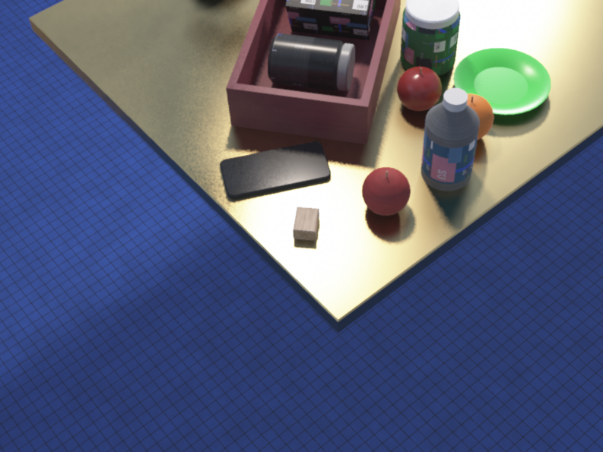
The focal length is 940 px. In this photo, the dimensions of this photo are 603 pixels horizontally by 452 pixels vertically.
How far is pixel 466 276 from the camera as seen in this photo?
2.29 meters

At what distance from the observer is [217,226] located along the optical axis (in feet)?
7.91

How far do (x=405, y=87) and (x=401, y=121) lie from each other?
0.05 meters

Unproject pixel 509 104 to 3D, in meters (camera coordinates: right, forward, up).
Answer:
(0.301, 1.369, 0.176)

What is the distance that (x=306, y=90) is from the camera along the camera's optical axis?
1405 mm

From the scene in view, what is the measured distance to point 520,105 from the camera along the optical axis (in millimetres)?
1359

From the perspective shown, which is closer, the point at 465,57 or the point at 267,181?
the point at 267,181

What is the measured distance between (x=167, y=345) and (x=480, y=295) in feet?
2.46

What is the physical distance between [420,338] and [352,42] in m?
0.93

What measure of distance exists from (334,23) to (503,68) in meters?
0.26

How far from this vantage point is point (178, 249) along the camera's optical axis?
7.778ft

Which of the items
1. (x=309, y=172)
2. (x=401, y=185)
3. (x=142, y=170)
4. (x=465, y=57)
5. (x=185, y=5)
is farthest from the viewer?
(x=142, y=170)

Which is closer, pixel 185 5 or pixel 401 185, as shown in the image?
pixel 401 185

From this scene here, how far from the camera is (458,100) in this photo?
1182mm

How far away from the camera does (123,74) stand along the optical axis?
56.93 inches

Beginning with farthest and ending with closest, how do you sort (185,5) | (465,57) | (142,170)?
1. (142,170)
2. (185,5)
3. (465,57)

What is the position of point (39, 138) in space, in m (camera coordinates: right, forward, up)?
(-0.727, 2.624, 0.243)

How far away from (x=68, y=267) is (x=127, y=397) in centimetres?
41.0

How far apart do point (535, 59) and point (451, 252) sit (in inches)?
38.43

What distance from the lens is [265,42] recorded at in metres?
1.45

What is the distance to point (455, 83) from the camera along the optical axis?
1.39m

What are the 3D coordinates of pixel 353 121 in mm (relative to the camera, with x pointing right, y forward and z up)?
(72, 1308, 144)

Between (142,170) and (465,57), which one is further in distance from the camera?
(142,170)
